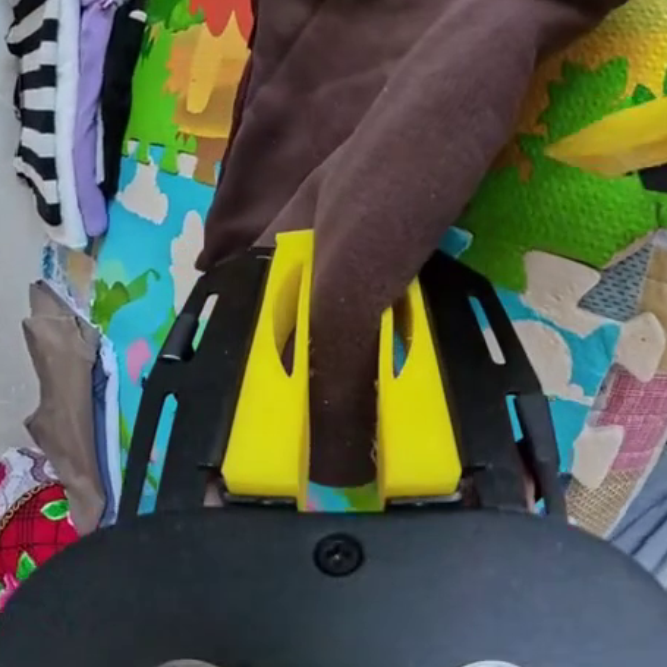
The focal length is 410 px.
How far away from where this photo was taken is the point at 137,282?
66.2 cm

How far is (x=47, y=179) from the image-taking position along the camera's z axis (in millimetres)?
625

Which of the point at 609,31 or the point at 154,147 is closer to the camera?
the point at 609,31

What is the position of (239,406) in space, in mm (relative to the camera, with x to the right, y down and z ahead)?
(-18, 14, 78)

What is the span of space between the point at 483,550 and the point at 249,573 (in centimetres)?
3.2

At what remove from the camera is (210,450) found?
2.82 inches

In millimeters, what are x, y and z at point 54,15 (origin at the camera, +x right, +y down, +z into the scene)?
(-519, -525, 484)

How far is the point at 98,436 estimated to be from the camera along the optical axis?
0.764 m

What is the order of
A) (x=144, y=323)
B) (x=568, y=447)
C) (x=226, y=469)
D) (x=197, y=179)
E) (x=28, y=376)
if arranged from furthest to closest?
(x=28, y=376), (x=144, y=323), (x=197, y=179), (x=568, y=447), (x=226, y=469)

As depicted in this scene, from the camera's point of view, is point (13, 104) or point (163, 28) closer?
point (163, 28)

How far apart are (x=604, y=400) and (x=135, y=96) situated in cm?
81.9

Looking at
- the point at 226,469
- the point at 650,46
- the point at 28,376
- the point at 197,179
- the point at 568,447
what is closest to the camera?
the point at 226,469

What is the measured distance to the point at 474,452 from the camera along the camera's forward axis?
0.071m

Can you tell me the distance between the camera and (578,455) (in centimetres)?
28.2

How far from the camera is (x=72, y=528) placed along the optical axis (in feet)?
2.810

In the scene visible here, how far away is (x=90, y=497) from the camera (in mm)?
833

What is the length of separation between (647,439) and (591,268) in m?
0.170

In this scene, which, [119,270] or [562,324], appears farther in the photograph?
[119,270]

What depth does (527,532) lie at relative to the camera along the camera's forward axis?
0.179 feet

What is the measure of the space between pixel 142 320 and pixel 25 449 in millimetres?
840

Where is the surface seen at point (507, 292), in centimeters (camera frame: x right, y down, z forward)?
(12.8, -2.6, 28.7)

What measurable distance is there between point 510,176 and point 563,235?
5.6 cm

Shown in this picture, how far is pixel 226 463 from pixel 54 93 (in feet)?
2.684
